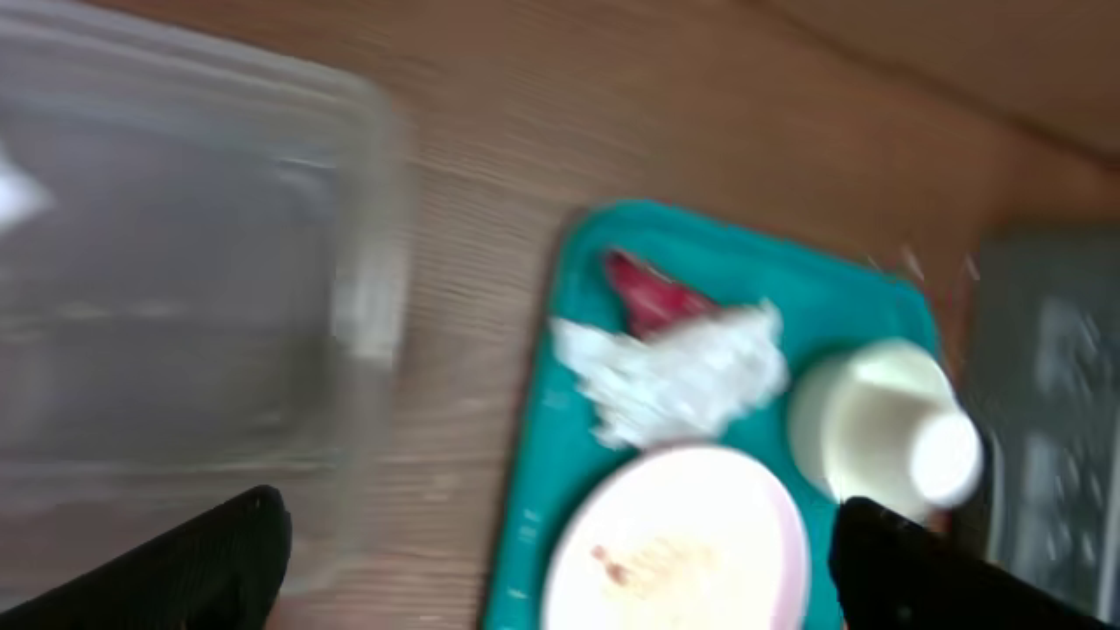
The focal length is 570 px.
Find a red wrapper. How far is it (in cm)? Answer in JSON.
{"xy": [646, 291], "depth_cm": 32.4}
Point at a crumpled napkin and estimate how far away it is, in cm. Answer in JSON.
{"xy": [679, 371], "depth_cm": 33.3}
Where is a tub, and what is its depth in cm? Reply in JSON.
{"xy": [175, 300], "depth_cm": 27.2}
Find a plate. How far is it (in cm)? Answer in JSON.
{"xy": [681, 552], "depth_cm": 36.4}
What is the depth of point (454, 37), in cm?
31.4
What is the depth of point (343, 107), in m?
0.295
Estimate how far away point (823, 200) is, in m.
0.407
